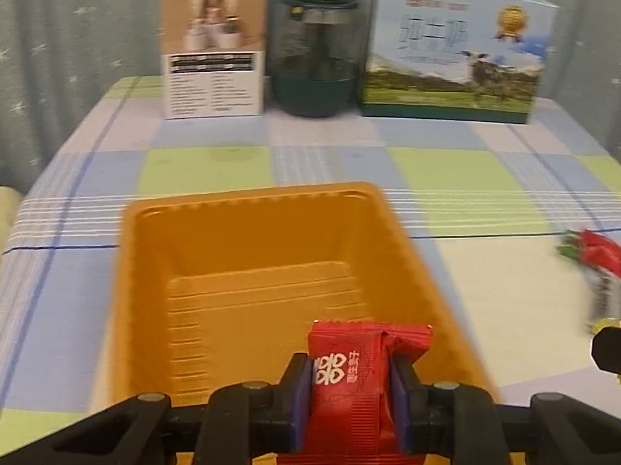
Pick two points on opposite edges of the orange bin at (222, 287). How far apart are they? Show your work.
Actual span ~ 21.6 cm
Edges: (114, 300), (436, 286)
Apparent span = sqrt((436 - 114)**2 + (300 - 286)**2) = 322 px
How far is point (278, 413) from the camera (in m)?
0.10
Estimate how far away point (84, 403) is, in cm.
28.4
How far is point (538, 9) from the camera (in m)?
0.59
